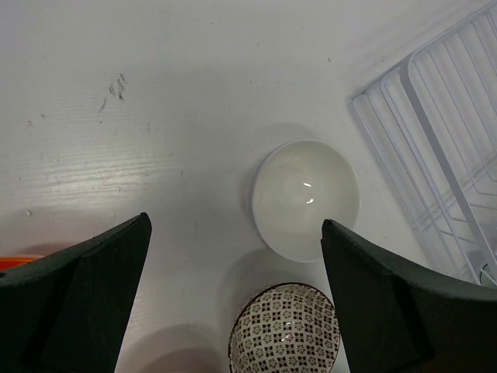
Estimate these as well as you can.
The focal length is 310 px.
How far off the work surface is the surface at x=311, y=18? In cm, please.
0.0 centimeters

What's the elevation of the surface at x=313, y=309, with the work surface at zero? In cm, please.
5.2 centimeters

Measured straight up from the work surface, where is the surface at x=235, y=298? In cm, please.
0.0 centimeters

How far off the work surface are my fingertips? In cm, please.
17.8 centimeters

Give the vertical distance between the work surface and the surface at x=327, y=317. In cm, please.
5.8 centimeters

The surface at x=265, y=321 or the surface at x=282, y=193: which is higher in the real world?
the surface at x=265, y=321

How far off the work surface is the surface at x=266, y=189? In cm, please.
3.0 centimeters

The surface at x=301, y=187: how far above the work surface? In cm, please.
1.9 centimeters

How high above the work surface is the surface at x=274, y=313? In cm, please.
4.1 centimeters

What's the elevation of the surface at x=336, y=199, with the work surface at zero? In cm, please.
4.0 centimeters

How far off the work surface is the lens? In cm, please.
32.2 centimeters

